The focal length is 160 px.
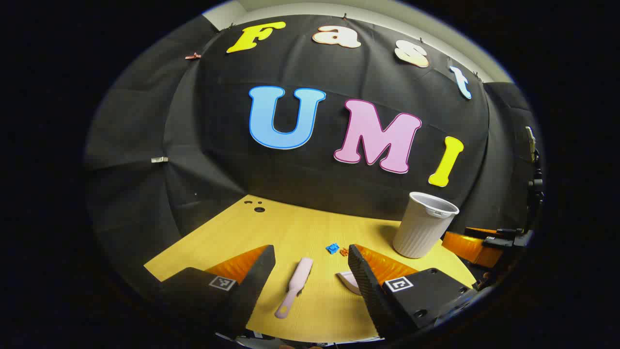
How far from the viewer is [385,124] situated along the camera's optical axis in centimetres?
58.4

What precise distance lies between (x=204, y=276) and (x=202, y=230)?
0.519 metres

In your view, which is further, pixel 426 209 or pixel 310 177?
pixel 310 177

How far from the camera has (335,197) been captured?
74.2 centimetres

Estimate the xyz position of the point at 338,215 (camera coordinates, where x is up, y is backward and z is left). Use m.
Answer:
(-0.231, -0.780, -0.151)

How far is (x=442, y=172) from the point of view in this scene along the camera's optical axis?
57.5cm

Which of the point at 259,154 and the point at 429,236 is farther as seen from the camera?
the point at 259,154

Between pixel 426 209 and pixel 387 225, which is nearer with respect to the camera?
pixel 426 209

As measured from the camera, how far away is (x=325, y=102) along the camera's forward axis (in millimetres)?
587

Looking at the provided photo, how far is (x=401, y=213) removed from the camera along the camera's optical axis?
2.375ft

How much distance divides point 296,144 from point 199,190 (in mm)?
592

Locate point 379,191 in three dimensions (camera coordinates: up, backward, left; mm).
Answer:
(-78, -702, -337)

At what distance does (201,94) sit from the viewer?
1.926 ft

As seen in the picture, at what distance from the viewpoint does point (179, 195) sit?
57.8cm

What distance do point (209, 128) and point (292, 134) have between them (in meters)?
0.474

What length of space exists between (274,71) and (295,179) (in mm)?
600

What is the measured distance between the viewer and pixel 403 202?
2.285 ft

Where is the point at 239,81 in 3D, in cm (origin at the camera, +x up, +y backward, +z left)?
(53.1, -56.3, 34.8)

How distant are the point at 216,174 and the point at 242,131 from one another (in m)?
0.321

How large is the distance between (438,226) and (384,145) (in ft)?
1.457

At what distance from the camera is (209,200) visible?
2.424ft
